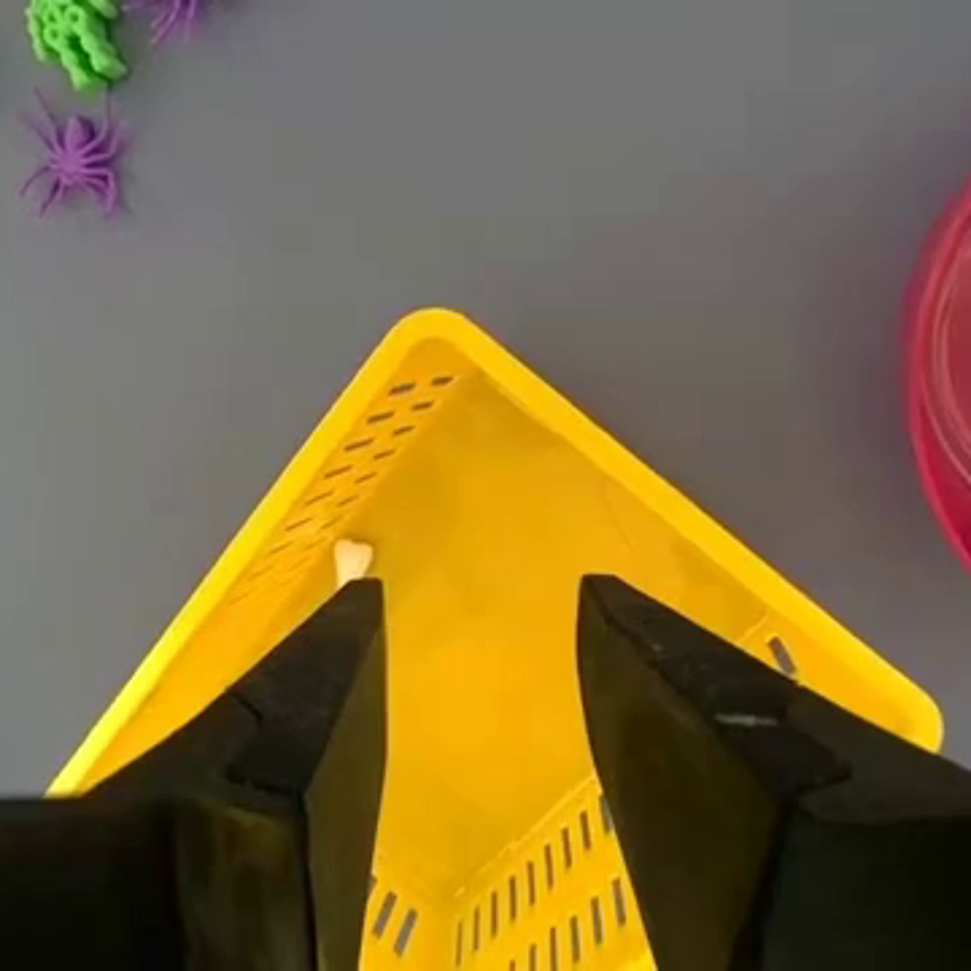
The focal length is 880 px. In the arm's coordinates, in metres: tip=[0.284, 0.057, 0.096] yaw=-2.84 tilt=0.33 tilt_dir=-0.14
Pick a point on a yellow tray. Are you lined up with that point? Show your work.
Yellow tray: pixel (457, 470)
Going straight down, the gripper lands at: (568, 473)
Gap right in the image ≈ -0.025 m
Gap up in the image ≈ -0.001 m
Image right, in the arm's axes = (cos(yaw), sin(yaw)) = (cos(-2.84), sin(-2.84)) = (-0.955, -0.297)
Image up, in the arm's axes = (-sin(yaw), cos(yaw)) = (0.297, -0.955)
Move = gap right · image right + gap up · image up = -0.025 · (-0.955, -0.297) + (-0.001) · (0.297, -0.955) = (0.024, 0.008) m
Goal = tip + move = (0.284, 0.057) + (0.024, 0.008) = (0.308, 0.065) m
Length of the move = √(0.024² + 0.008²) = 0.025 m
Lined up (within 0.02 m)? 0.025 ≥ 0.02, so no
